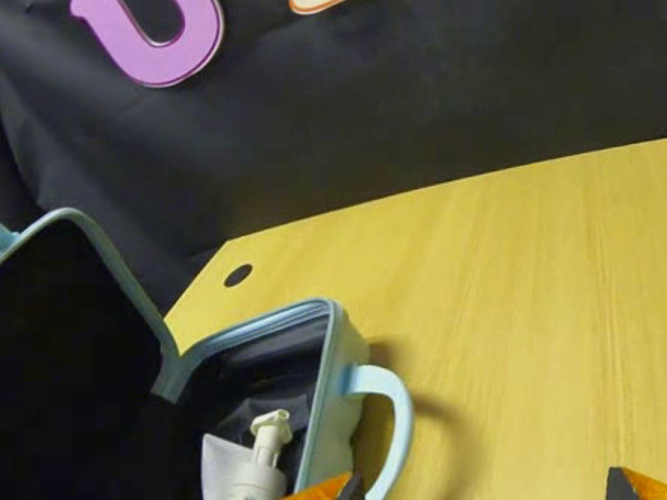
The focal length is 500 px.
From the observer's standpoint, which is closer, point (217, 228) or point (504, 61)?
point (504, 61)

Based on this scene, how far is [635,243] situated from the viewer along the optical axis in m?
0.418

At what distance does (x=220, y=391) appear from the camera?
1.734 ft

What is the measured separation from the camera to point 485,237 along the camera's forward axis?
56.6 centimetres

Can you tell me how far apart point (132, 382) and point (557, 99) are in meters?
0.653

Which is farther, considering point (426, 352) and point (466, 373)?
point (426, 352)

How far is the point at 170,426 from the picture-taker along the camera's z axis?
456 millimetres

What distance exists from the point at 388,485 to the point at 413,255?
1.254 ft

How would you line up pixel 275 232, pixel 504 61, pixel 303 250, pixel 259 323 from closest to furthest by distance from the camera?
pixel 259 323, pixel 504 61, pixel 303 250, pixel 275 232

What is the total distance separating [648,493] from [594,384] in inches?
9.73

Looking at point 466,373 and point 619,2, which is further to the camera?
point 619,2

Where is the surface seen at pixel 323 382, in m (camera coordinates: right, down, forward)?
(-0.011, 0.113, 0.361)

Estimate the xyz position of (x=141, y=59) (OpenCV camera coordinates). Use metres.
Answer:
(-0.373, -0.382, 0.773)

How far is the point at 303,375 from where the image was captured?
1.542ft

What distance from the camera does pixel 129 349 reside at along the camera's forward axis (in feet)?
1.531

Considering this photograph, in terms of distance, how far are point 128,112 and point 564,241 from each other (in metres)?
0.817

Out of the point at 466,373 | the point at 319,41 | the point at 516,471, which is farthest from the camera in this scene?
the point at 319,41

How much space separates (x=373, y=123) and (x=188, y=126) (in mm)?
347

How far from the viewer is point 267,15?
0.659m

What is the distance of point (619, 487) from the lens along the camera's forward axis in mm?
110

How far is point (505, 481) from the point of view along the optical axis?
291 millimetres

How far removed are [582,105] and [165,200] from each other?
2.613 feet

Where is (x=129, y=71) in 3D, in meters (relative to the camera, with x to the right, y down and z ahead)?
(-0.405, -0.368, 0.796)
